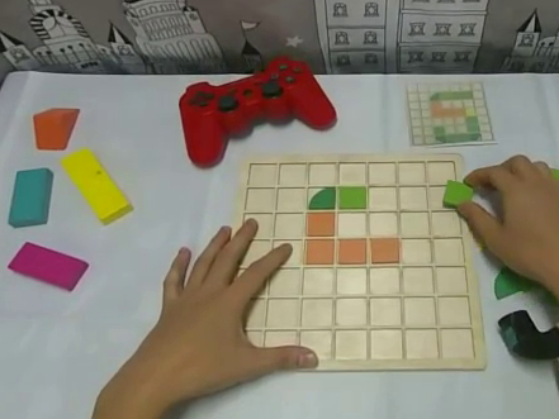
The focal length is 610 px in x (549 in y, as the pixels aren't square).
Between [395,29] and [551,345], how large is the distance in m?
0.39

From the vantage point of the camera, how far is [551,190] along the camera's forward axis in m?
0.51

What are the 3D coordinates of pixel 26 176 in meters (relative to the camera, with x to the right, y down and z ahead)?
(-0.241, -0.038, 0.634)

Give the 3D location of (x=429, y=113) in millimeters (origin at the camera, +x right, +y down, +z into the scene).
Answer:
(158, -112, 629)

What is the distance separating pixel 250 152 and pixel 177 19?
0.564 feet

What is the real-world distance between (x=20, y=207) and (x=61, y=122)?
0.10 m

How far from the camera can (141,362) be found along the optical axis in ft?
1.62

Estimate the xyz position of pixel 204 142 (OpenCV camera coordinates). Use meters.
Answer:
(-0.072, -0.074, 0.609)

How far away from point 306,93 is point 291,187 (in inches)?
4.30

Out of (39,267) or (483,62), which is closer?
(39,267)

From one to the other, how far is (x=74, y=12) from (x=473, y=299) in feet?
1.66

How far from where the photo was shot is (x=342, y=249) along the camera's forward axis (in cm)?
56.9

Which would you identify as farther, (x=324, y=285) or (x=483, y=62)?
(x=483, y=62)

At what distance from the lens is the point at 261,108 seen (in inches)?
24.22

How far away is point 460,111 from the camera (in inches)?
24.68

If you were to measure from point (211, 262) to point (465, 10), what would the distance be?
39.2 centimetres

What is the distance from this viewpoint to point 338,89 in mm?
655

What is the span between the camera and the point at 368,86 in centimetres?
65.8

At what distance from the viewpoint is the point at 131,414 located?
466 mm

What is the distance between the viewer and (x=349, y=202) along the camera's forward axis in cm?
58.9
